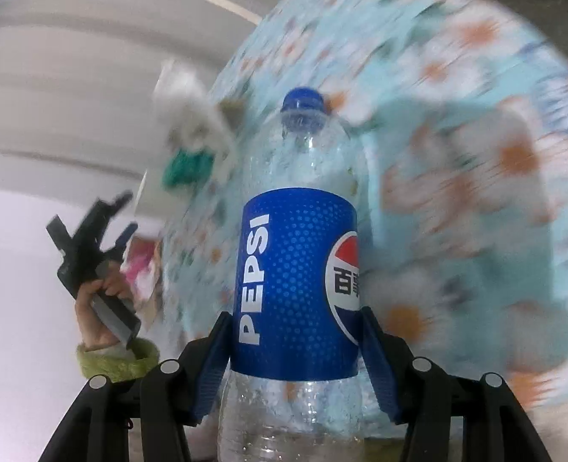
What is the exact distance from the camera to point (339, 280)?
10.2cm

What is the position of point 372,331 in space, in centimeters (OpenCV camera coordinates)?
(3.4, 3.8, 9.1)

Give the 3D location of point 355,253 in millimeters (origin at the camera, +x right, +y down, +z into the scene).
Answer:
(32, 10, 114)

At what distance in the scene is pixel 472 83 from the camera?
10.4cm

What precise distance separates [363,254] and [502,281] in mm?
77

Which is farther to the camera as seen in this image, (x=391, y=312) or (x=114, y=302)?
(x=114, y=302)

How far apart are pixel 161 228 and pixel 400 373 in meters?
1.44

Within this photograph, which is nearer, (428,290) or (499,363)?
(499,363)

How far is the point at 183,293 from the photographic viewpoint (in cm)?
35.5

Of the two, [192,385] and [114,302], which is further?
[114,302]

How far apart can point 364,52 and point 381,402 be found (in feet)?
0.74

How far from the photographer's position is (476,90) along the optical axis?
0.10 meters

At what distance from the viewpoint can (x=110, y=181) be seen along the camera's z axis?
3.903ft

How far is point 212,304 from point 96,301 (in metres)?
0.16

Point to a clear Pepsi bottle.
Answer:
[296,277]

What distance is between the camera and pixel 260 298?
99 millimetres

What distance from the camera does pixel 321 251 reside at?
103 mm

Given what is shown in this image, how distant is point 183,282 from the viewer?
1.173 feet
